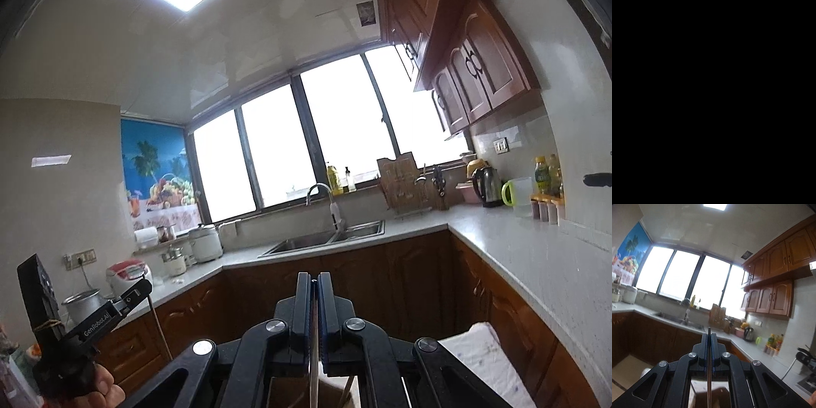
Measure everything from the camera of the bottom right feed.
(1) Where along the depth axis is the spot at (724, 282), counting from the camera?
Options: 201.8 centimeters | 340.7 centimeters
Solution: 201.8 centimeters
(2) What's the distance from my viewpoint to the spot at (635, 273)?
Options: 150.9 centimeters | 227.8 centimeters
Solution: 150.9 centimeters
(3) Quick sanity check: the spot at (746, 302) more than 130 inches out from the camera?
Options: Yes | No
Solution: No
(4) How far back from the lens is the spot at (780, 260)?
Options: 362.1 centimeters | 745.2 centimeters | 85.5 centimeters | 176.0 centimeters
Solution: 85.5 centimeters
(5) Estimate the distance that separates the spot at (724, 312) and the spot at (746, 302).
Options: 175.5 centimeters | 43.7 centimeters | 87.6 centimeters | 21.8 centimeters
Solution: 43.7 centimeters
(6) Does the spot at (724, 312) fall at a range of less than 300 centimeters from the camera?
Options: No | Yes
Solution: Yes
